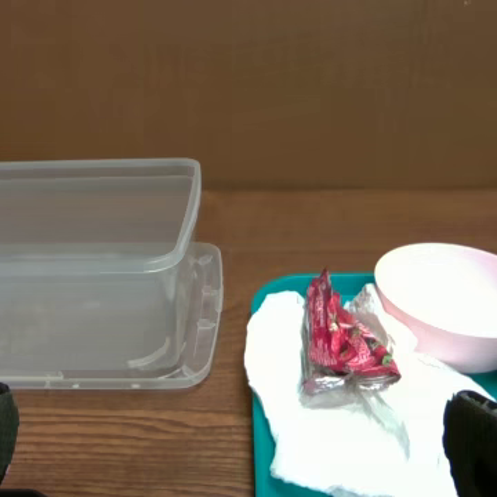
Prompt: is the red snack wrapper on the gripper's right side
Yes or no?
Response: yes

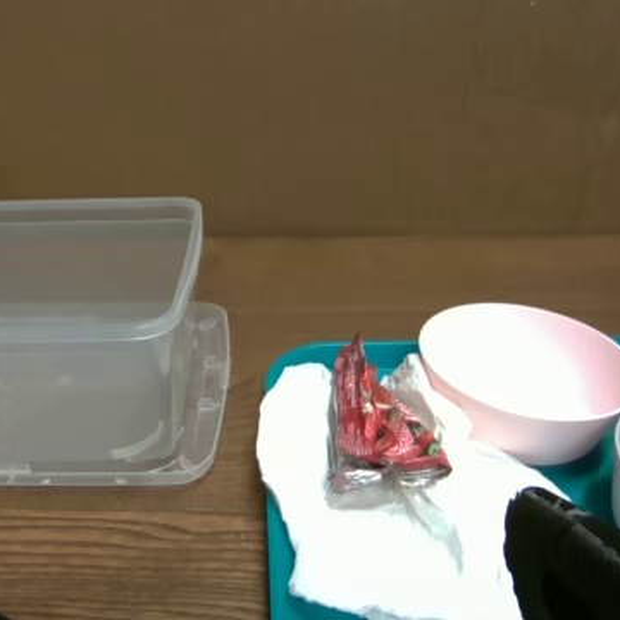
Prompt: is the red snack wrapper on the gripper's right side
Yes or no?
Response: yes

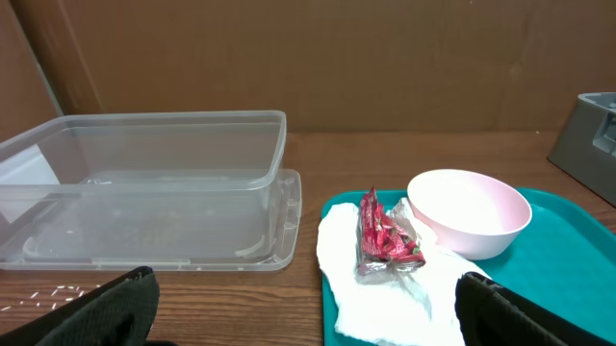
Prompt: is the white napkin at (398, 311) on the gripper's right side
Yes or no?
Response: yes

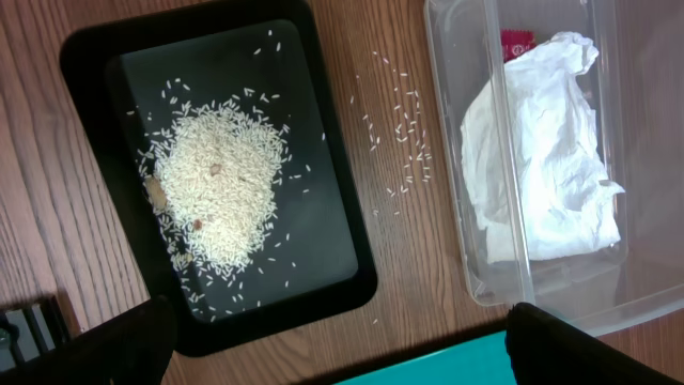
Prompt: is the black tray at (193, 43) on the gripper's right side
Yes or no?
Response: no

